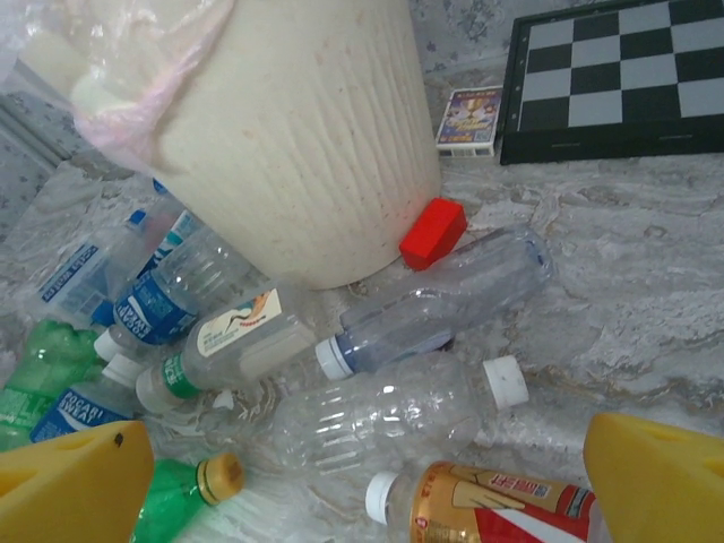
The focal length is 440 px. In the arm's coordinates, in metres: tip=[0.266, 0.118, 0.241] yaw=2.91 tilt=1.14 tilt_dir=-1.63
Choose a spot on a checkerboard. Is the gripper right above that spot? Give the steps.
Checkerboard: at (627, 67)
Going straight down, the gripper lands at: (485, 537)
Gap right in the picture ≈ 0.185 m
Gap up in the picture ≈ 0.344 m
Picture right, in the arm's axes = (cos(yaw), sin(yaw)) = (cos(2.91), sin(2.91)) = (-0.973, 0.230)
Picture up, in the arm's axes = (-sin(yaw), cos(yaw)) = (-0.230, -0.973)
Move = gap right · picture right + gap up · picture up = 0.185 · (-0.973, 0.230) + 0.344 · (-0.230, -0.973) = (-0.259, -0.292) m
Goal = tip + move = (0.266, 0.118) + (-0.259, -0.292) = (0.007, -0.174) m
Length of the move = √((-0.259)² + (-0.292)²) = 0.390 m
Lined up (within 0.02 m)? 0.390 ≥ 0.02, so no
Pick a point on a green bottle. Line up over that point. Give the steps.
Green bottle: at (61, 359)
Going straight down, the gripper lands at: (485, 537)
Gap right in the picture ≈ -0.371 m
Gap up in the picture ≈ 0.168 m
Picture right, in the arm's axes = (cos(yaw), sin(yaw)) = (cos(2.91), sin(2.91)) = (-0.973, 0.230)
Picture up, in the arm's axes = (-sin(yaw), cos(yaw)) = (-0.230, -0.973)
Move = gap right · picture right + gap up · picture up = -0.371 · (-0.973, 0.230) + 0.168 · (-0.230, -0.973) = (0.322, -0.249) m
Goal = tip + move = (0.266, 0.118) + (0.322, -0.249) = (0.588, -0.131) m
Length of the move = √(0.322² + (-0.249)²) = 0.407 m
Lined up to begin with (within 0.02 m)? 0.407 ≥ 0.02, so no
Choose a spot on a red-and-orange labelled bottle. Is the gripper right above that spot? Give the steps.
Red-and-orange labelled bottle: at (444, 502)
Going straight down, the gripper lands at: (485, 537)
Gap right in the picture ≈ -0.020 m
Gap up in the picture ≈ 0.018 m
Picture right, in the arm's axes = (cos(yaw), sin(yaw)) = (cos(2.91), sin(2.91)) = (-0.973, 0.230)
Picture up, in the arm's axes = (-sin(yaw), cos(yaw)) = (-0.230, -0.973)
Move = gap right · picture right + gap up · picture up = -0.020 · (-0.973, 0.230) + 0.018 · (-0.230, -0.973) = (0.015, -0.022) m
Goal = tip + move = (0.266, 0.118) + (0.015, -0.022) = (0.281, 0.096) m
Length of the move = √(0.015² + (-0.022)²) = 0.027 m
Lined up (within 0.02 m)? 0.027 ≥ 0.02, so no
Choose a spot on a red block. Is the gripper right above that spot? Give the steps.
Red block: at (441, 225)
Going straight down, the gripper lands at: (485, 537)
Gap right in the picture ≈ 0.002 m
Gap up in the picture ≈ 0.228 m
Picture right, in the arm's axes = (cos(yaw), sin(yaw)) = (cos(2.91), sin(2.91)) = (-0.973, 0.230)
Picture up, in the arm's axes = (-sin(yaw), cos(yaw)) = (-0.230, -0.973)
Move = gap right · picture right + gap up · picture up = 0.002 · (-0.973, 0.230) + 0.228 · (-0.230, -0.973) = (-0.054, -0.221) m
Goal = tip + move = (0.266, 0.118) + (-0.054, -0.221) = (0.212, -0.103) m
Length of the move = √((-0.054)² + (-0.221)²) = 0.228 m
Lined up (within 0.02 m)? 0.228 ≥ 0.02, so no
